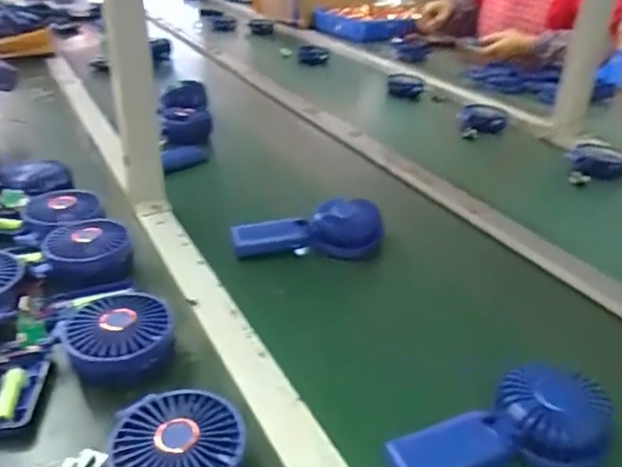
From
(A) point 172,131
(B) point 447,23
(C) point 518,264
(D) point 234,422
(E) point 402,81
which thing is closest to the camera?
(D) point 234,422

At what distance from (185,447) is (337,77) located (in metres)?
1.313

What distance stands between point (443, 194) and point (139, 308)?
1.557ft

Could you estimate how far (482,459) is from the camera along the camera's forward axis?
15.86 inches

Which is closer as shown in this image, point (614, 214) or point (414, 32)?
point (614, 214)

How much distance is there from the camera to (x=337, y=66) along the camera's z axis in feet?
4.894

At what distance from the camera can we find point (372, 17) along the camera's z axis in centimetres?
169.0

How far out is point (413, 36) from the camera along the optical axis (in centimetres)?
164.1

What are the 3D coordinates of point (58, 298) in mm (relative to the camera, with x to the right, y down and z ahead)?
(-251, 64, 543)

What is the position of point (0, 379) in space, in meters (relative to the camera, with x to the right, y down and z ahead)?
(-0.247, 0.116, 0.436)

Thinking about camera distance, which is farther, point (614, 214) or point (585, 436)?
point (614, 214)

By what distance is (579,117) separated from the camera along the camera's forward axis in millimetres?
1031

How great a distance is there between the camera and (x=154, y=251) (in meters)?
0.646

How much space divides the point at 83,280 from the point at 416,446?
0.360m

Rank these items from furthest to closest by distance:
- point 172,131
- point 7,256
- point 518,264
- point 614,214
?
1. point 614,214
2. point 172,131
3. point 518,264
4. point 7,256

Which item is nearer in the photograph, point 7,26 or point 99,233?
point 99,233

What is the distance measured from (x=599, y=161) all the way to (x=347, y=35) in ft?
3.358

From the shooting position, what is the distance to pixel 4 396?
0.437m

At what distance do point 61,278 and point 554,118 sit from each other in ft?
2.967

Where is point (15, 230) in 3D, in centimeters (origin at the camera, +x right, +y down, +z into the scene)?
(-34.0, -0.4, 63.0)

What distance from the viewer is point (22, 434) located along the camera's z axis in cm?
40.1

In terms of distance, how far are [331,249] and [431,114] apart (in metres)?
0.717

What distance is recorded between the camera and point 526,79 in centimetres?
127.7
